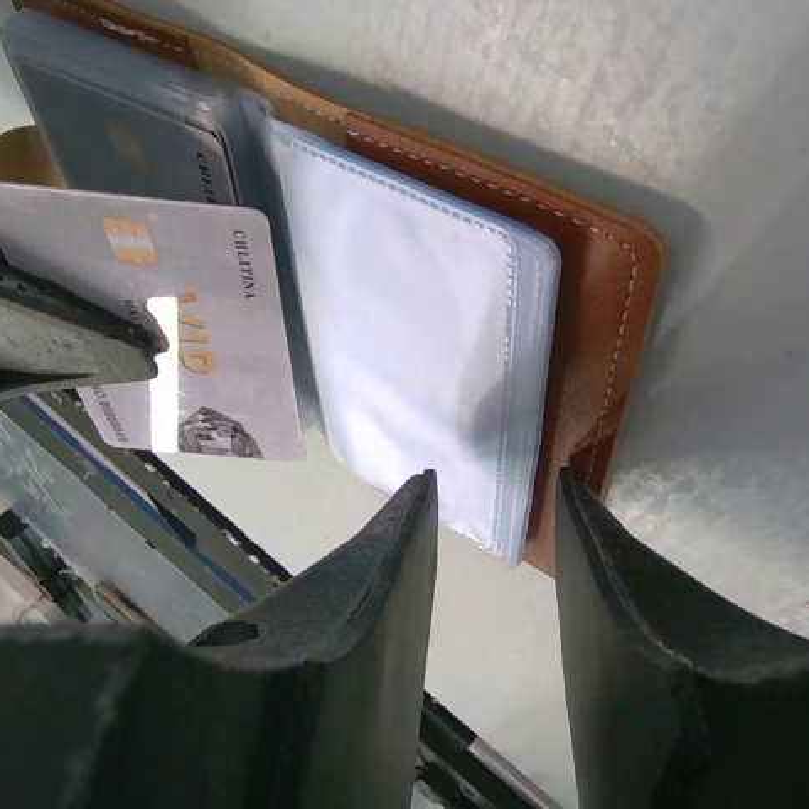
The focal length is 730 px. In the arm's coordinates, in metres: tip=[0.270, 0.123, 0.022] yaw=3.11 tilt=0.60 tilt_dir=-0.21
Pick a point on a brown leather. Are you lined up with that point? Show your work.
Brown leather: at (612, 253)
Where the gripper would land if lowered straight down: (500, 479)
Error right in the image ≈ 0.015 m
Error up in the image ≈ 0.058 m
Image right, in the arm's axes = (cos(yaw), sin(yaw)) = (cos(3.11), sin(3.11)) = (-1.000, 0.032)
Image up, in the arm's axes = (-sin(yaw), cos(yaw)) = (-0.032, -1.000)
Move = error right × image right + error up × image up = 0.015 × (-1.000, 0.032) + 0.058 × (-0.032, -1.000) = (-0.017, -0.058) m
Goal = tip + move = (0.270, 0.123) + (-0.017, -0.058) = (0.253, 0.065) m
Distance to move = √((-0.017)² + (-0.058)²) = 0.060 m
Lined up (within 0.02 m)? 0.060 ≥ 0.02, so no
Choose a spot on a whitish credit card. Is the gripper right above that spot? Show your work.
Whitish credit card: at (166, 260)
Where the gripper would land if lowered straight down: (500, 479)
Error right in the image ≈ -0.072 m
Error up in the image ≈ 0.035 m
Image right, in the arm's axes = (cos(yaw), sin(yaw)) = (cos(3.11), sin(3.11)) = (-1.000, 0.032)
Image up, in the arm's axes = (-sin(yaw), cos(yaw)) = (-0.032, -1.000)
Move = error right × image right + error up × image up = -0.072 × (-1.000, 0.032) + 0.035 × (-0.032, -1.000) = (0.071, -0.037) m
Goal = tip + move = (0.270, 0.123) + (0.071, -0.037) = (0.341, 0.086) m
Distance to move = √(0.071² + (-0.037)²) = 0.080 m
Lined up (within 0.02 m)? 0.080 ≥ 0.02, so no
